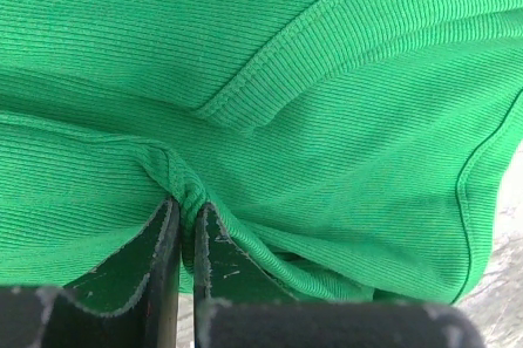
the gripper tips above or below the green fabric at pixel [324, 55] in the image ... below
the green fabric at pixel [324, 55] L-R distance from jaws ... 4 centimetres to the right
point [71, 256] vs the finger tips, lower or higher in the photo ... lower
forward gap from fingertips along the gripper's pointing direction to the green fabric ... 4 centimetres
